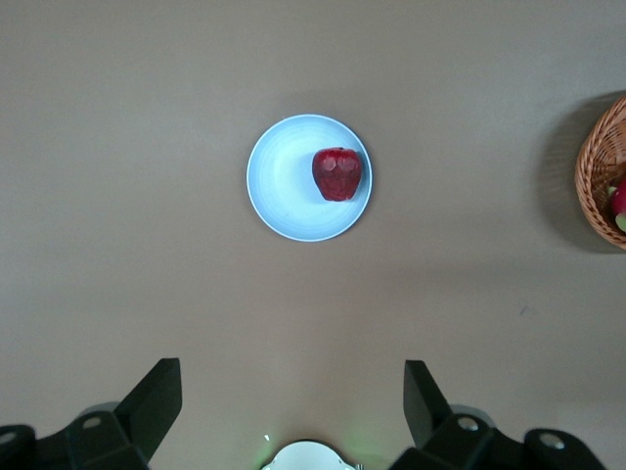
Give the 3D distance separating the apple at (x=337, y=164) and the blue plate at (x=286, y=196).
roughly 119 millimetres
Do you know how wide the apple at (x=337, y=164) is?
roughly 71 millimetres
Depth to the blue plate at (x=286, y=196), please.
roughly 622 millimetres
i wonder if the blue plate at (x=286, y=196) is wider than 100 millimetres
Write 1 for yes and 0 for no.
1
